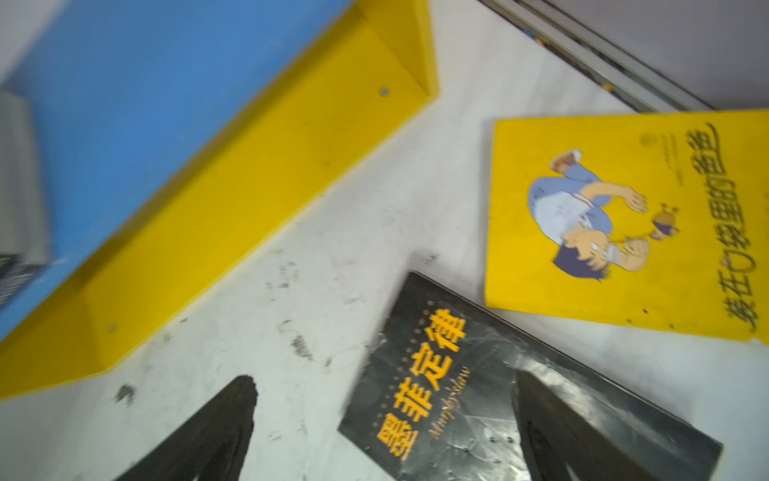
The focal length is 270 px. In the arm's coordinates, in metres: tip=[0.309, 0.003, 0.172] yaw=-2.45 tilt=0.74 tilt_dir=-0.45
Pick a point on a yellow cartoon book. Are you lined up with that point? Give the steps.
Yellow cartoon book: at (604, 221)
Going straight down, the gripper lands at: (435, 331)
Gap right in the image ≈ 0.123 m
Gap up in the image ≈ 0.076 m
Image right, in the arm's axes = (cos(yaw), sin(yaw)) = (cos(-2.45), sin(-2.45)) = (-0.770, -0.638)
Image up, in the arm's axes = (-sin(yaw), cos(yaw)) = (0.638, -0.770)
Move = gap right × image right + gap up × image up = 0.123 × (-0.770, -0.638) + 0.076 × (0.638, -0.770) = (-0.046, -0.137) m
Goal = tip + move = (0.309, 0.003) + (-0.046, -0.137) = (0.263, -0.134) m
Distance to move = √((-0.046)² + (-0.137)²) = 0.145 m
Lined up (within 0.02 m)? 0.145 ≥ 0.02, so no
